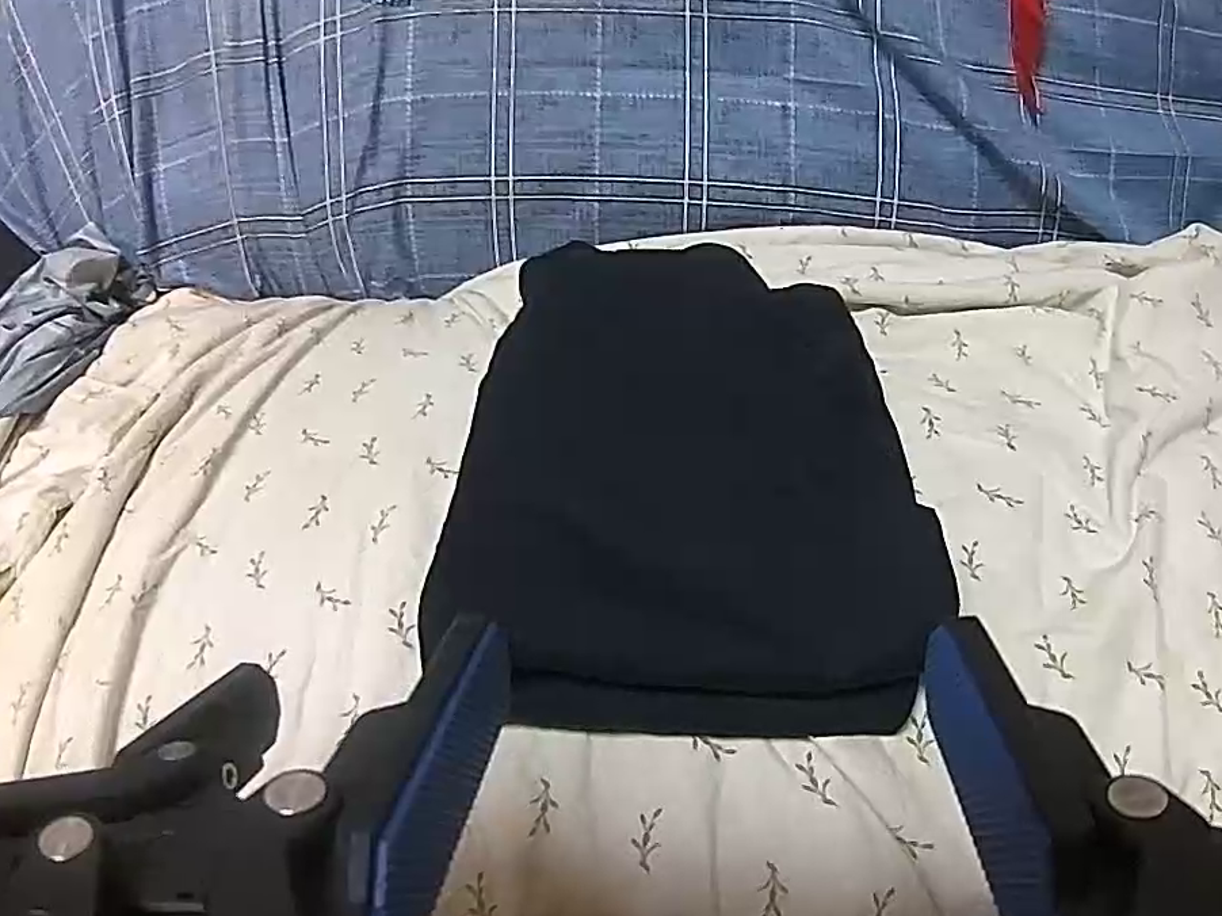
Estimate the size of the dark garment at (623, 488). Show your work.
Physical span ~ 22.4 cm
Opposite edges: (457, 484), (913, 495)
Apparent span = sqrt((913 - 457)**2 + (495 - 484)**2) = 456 px
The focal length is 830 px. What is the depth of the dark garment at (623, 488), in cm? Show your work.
Distance from the camera = focal length * physical span / apparent span = 830 * 22.4 / 456 = 40.8 cm
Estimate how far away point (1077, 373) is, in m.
0.55
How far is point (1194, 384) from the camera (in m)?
0.51
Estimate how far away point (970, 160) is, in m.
0.67
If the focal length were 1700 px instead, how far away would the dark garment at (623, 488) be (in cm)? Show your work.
Distance from the camera = focal length * physical span / apparent span = 1700 * 22.4 / 456 = 83.5 cm
